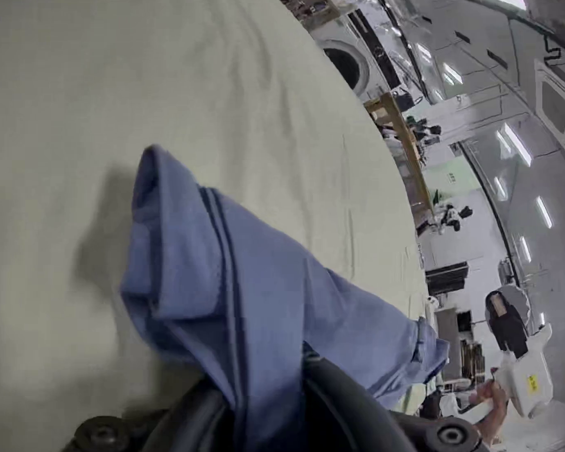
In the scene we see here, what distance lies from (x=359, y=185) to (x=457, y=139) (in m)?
7.556

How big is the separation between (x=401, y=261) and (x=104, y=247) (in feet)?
2.546

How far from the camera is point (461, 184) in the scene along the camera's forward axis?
13.827ft

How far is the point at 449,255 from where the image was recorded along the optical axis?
4134 mm

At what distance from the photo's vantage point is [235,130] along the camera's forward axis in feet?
0.695

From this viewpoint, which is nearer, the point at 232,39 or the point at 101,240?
the point at 101,240

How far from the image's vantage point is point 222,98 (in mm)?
210

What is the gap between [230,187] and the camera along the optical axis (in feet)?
0.617

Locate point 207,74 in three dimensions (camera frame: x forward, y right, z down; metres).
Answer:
(0.199, -0.074, -0.157)

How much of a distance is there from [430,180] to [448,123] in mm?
2346

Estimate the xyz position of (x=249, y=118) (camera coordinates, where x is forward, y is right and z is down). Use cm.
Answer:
(23.6, -3.5, -11.8)

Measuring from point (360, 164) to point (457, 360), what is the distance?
3.658m

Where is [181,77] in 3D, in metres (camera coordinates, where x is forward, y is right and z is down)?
(0.170, -0.088, -0.134)

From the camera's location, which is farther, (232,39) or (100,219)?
(232,39)

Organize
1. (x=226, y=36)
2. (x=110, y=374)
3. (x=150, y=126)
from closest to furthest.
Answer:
(x=110, y=374), (x=150, y=126), (x=226, y=36)

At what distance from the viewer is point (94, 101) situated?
105 mm

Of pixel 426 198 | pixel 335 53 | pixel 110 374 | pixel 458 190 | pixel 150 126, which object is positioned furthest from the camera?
pixel 458 190

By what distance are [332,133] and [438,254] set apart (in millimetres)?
5080

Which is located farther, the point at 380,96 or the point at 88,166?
the point at 380,96

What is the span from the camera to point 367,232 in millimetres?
459

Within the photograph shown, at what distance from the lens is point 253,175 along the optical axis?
0.707 ft

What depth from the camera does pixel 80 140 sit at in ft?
0.317

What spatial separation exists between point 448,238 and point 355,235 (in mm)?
5090
